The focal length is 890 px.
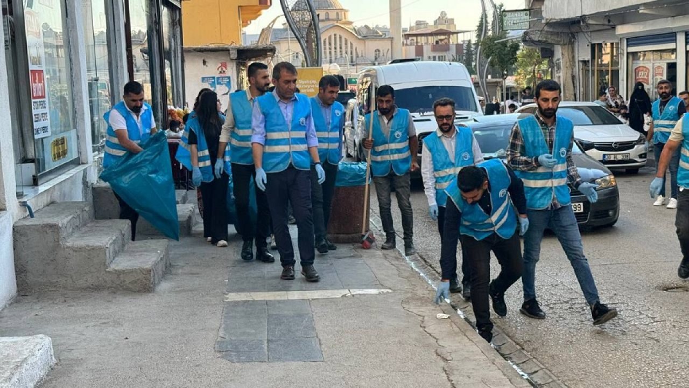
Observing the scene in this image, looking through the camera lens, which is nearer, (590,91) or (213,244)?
(213,244)

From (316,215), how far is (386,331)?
3.26 metres

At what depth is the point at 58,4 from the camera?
953 centimetres

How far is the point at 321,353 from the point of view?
5.80 meters

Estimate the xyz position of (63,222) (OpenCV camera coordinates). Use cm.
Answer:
(-231, 24, 732)

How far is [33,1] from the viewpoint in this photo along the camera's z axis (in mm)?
8672

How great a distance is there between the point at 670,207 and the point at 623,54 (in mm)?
17470

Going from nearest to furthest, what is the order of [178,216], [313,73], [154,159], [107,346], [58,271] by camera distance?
[107,346] → [58,271] → [154,159] → [178,216] → [313,73]

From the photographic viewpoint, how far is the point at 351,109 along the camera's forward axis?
70.0 ft

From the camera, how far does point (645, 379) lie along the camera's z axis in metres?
5.71

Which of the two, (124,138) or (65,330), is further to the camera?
(124,138)

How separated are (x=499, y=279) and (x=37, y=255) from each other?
3.73 metres

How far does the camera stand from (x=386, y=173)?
978 cm

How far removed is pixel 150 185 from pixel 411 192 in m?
8.24

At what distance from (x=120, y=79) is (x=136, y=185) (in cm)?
427

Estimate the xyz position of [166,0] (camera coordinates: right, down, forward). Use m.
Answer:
(-3.67, -3.98, 18.33)

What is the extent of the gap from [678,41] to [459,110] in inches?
413

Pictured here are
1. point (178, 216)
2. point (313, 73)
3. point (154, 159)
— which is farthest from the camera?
point (313, 73)

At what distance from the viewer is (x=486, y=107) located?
1814 centimetres

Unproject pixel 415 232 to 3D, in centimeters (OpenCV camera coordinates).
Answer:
(95, 51, 1190)

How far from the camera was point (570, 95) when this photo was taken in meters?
37.1

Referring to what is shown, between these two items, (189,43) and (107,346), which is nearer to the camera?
(107,346)

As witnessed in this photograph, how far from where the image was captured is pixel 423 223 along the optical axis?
12.6 meters
